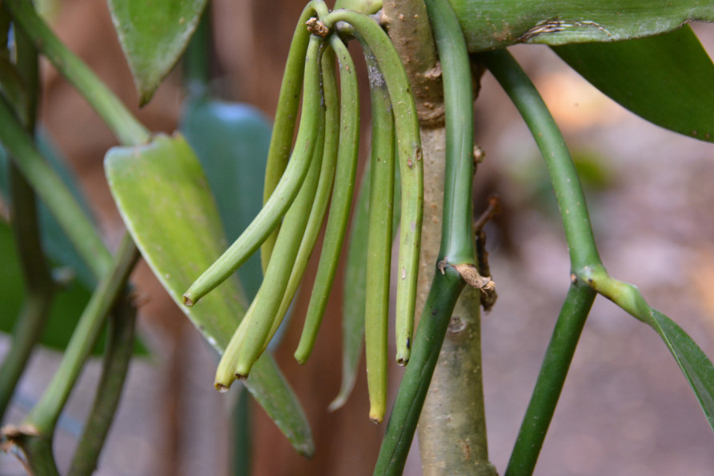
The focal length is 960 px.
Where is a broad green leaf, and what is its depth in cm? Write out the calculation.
Position in the image: (189, 250)
Opposite edges: (131, 147), (304, 454)
Span in pixels = sqrt((304 - 131)^2 + (454 - 147)^2) = 352 px
Actual span ≈ 16.6 cm
Distance = focal length * actual span / span in pixels = 960 * 16.6 / 352 = 45.3 cm
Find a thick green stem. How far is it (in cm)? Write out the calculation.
Position in the image: (551, 157)
Opposite edges: (503, 50), (597, 266)
Span in pixels = sqrt((597 - 503)^2 + (266 - 50)^2) = 236 px
Actual span ≈ 9.7 cm
Distance = focal length * actual span / span in pixels = 960 * 9.7 / 236 = 39.5 cm
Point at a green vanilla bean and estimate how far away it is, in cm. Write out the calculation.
Position in the image: (380, 242)
Opposite edges: (367, 50), (377, 421)
Span in pixels = sqrt((377 - 367)^2 + (421 - 50)^2) = 371 px
Actual span ≈ 14.1 cm
Distance = focal length * actual span / span in pixels = 960 * 14.1 / 371 = 36.5 cm
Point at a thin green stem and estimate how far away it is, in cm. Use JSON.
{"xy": [454, 116], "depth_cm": 37.6}
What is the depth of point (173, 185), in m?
0.470
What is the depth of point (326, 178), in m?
0.368
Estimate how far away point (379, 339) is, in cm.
35.7
